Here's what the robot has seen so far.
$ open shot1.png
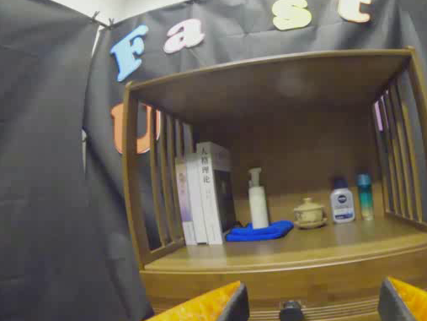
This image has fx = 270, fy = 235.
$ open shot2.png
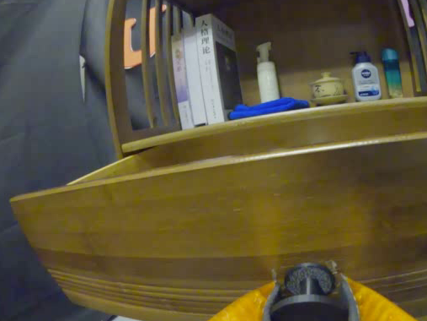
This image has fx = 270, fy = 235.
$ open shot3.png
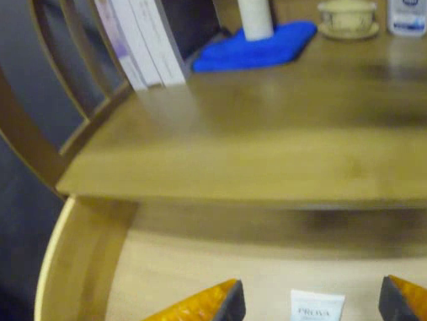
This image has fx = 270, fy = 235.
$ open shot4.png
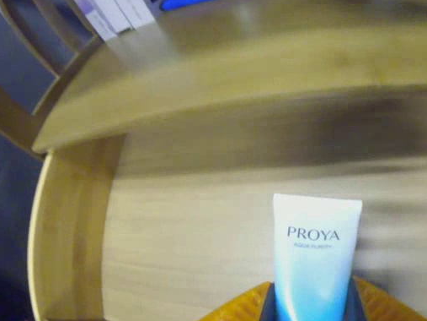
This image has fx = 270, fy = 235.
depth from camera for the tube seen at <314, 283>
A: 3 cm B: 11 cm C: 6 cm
B
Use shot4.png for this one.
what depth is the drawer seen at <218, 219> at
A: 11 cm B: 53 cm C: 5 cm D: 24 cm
D
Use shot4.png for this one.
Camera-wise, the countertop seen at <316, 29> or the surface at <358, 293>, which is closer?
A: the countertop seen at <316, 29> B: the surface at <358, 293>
B
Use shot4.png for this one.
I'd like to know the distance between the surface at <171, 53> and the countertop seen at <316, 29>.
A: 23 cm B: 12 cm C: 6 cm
B
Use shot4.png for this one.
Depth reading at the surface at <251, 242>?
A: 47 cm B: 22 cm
B
